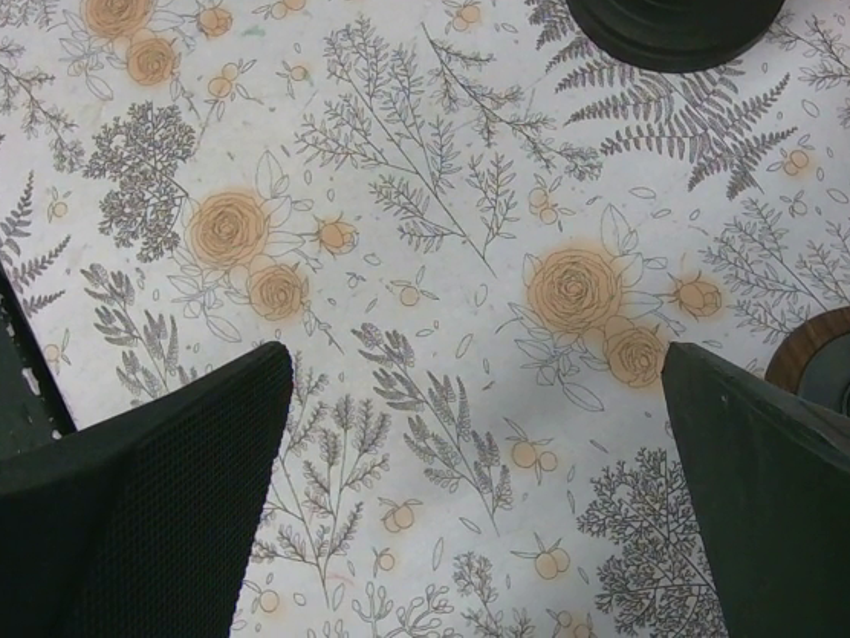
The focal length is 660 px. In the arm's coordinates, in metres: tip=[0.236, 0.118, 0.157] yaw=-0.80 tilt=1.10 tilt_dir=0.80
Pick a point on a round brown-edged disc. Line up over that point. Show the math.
Round brown-edged disc: pixel (846, 320)
Spot straight below the gripper: (506, 394)
Offset right in the picture ≈ 0.151 m
Offset up in the picture ≈ 0.029 m
Picture right, in the arm's axes = (cos(yaw), sin(yaw)) = (cos(-0.80), sin(-0.80)) = (0.697, -0.717)
Picture up, in the arm's axes = (-sin(yaw), cos(yaw)) = (0.717, 0.697)
Move = offset right * picture right + offset up * picture up = 0.151 * (0.697, -0.717) + 0.029 * (0.717, 0.697) = (0.126, -0.088) m
New position = tip + move = (0.236, 0.118) + (0.126, -0.088) = (0.362, 0.030) m
Distance to move = sqrt(0.126^2 + (-0.088)^2) = 0.154 m
Lined up to begin with (within 0.02 m)? 0.154 >= 0.02, so no
